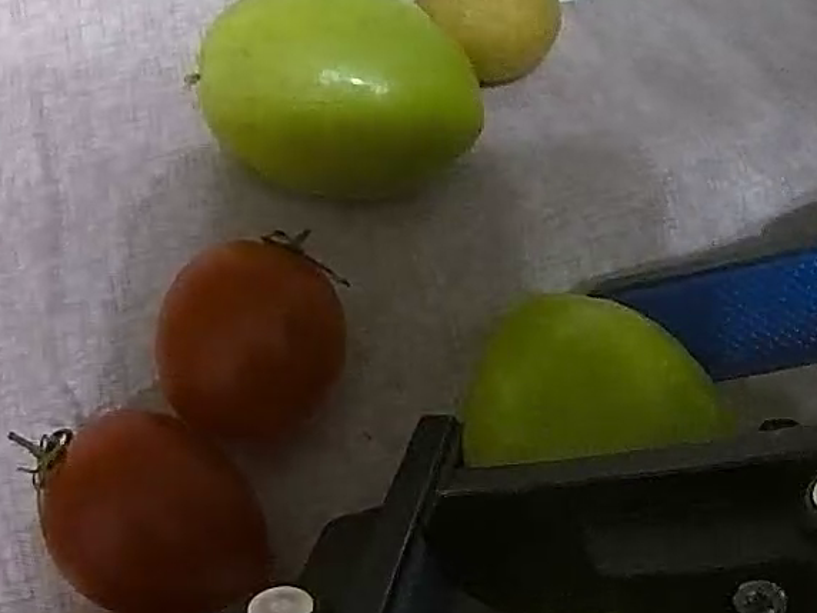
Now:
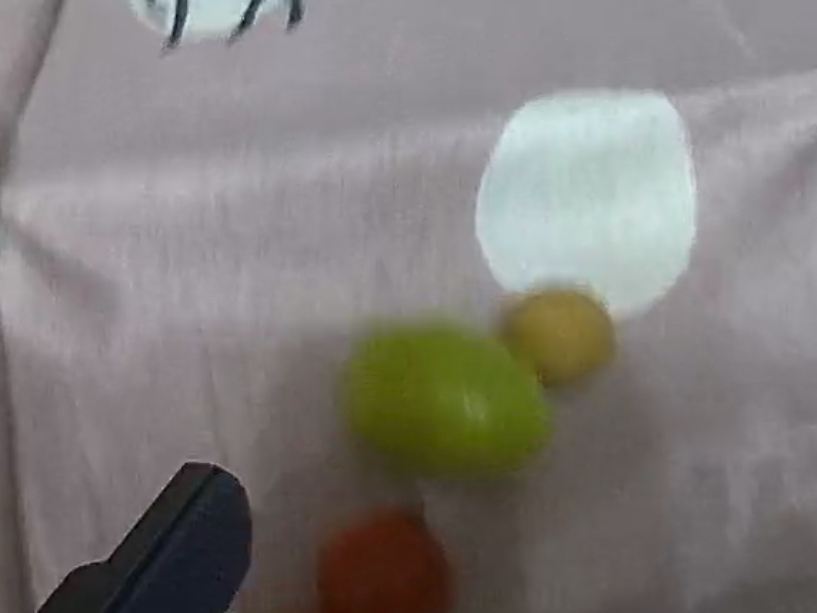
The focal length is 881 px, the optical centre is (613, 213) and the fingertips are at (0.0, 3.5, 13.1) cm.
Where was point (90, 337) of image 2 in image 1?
out of view
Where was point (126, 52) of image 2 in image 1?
out of view
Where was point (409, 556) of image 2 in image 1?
[282, 296]
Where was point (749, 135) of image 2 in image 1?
out of view
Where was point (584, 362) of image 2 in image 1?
[521, 45]
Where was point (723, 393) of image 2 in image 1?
[705, 84]
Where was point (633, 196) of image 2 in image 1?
out of view
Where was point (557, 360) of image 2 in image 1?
[487, 42]
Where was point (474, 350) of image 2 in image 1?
[374, 11]
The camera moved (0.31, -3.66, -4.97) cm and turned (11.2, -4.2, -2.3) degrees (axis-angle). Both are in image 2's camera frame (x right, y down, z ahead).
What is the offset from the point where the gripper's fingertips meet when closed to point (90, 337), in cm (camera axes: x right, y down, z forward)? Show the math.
In image 1: out of view, so can't triangulate
Depth by eye: about 18.5 cm
Right of the camera: about -12.7 cm
Down from the camera: about 3.0 cm
Offset = (right, down, depth) - fingertips = (-12.7, 3.0, 18.5) - (0.0, 3.5, 13.1) = (-12.7, -0.5, 5.4) cm
Would closing now pinch that exact spot? no
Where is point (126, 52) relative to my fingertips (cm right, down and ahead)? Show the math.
In image 1: out of view, so can't triangulate
Depth by eye: about 26.0 cm
Right of the camera: about -16.4 cm
Down from the camera: about -5.4 cm
Offset = (right, down, depth) - fingertips = (-16.4, -5.4, 26.0) - (0.0, 3.5, 13.1) = (-16.4, -8.9, 12.9) cm
Would closing now pinch that exact spot? no
